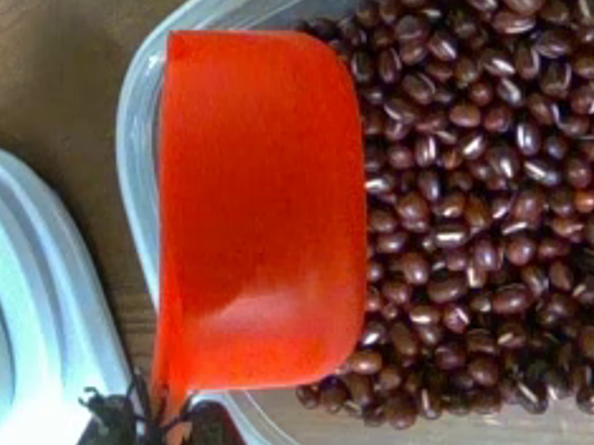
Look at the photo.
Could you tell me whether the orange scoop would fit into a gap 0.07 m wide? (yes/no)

Yes

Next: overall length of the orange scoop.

About 0.048 m.

